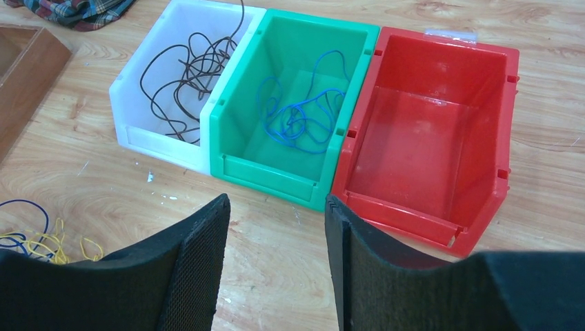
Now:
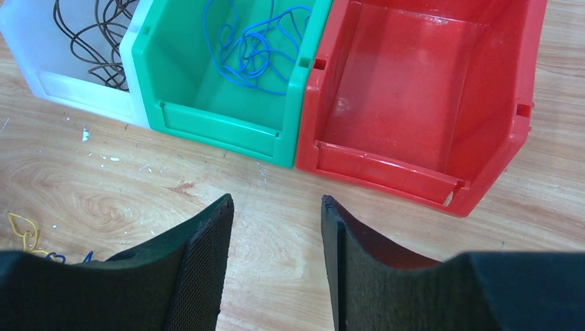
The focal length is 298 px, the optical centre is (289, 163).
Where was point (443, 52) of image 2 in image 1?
[444, 126]
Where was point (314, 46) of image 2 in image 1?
[347, 120]
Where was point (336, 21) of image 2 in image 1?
[364, 103]
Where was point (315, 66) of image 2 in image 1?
[348, 135]
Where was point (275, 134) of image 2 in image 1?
[313, 184]
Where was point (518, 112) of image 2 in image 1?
[499, 175]
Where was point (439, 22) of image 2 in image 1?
[439, 103]
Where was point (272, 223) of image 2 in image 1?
[304, 258]
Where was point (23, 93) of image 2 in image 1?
[103, 141]
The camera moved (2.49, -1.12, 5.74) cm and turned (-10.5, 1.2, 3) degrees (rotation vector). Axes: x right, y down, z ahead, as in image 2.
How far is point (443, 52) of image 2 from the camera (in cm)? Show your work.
In image 1: (444, 126)
Lens distortion: small
With the camera's turn undone = (444, 126) rotated by (10.5, -1.2, -3) degrees = (439, 61)
Parallax in y = 61 − 52 = 9 px, too small to triangulate
Estimated depth ≈ 24.9 cm
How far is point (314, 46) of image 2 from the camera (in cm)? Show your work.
In image 1: (347, 120)
Lens distortion: small
With the camera's turn undone = (347, 120) rotated by (10.5, -1.2, -3) degrees = (339, 59)
Parallax in x = 339 − 314 = 25 px
Pixels from centre = 339 − 289 = 50 px
Depth = (focal length × move right − pixels from centre × move ahead) / parallax = (298 × 2.49 − 50 × 5.74) / 25 = (742.02 − 287) / 25 = 455.02 / 25 = 18.2 cm
